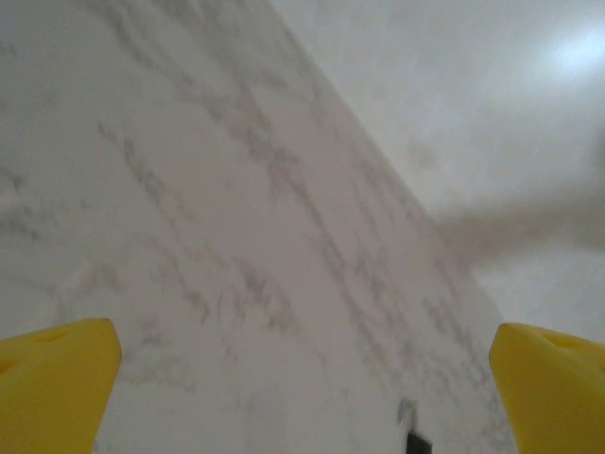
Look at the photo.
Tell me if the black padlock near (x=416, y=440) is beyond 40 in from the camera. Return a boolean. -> false
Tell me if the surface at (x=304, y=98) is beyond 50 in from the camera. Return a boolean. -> false
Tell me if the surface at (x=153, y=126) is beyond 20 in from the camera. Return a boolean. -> false
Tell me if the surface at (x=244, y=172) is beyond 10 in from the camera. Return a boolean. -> true
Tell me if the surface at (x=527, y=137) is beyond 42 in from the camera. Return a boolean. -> false
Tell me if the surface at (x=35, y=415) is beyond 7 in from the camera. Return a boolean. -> false
